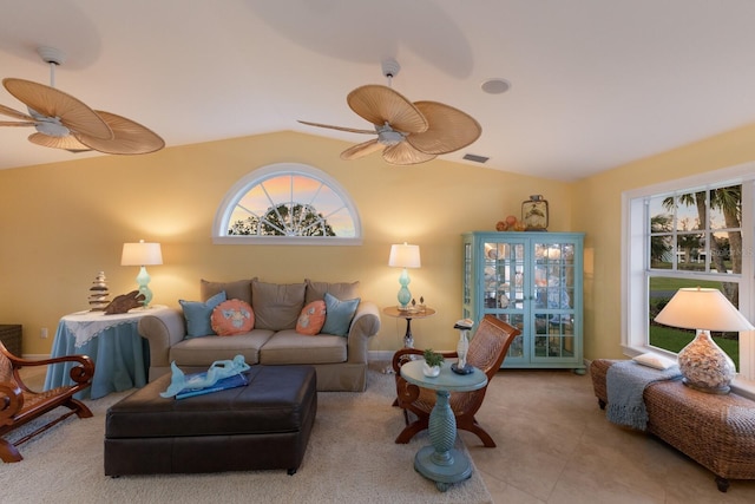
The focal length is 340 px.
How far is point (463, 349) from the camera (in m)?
2.174
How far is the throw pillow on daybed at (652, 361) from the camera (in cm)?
259.9
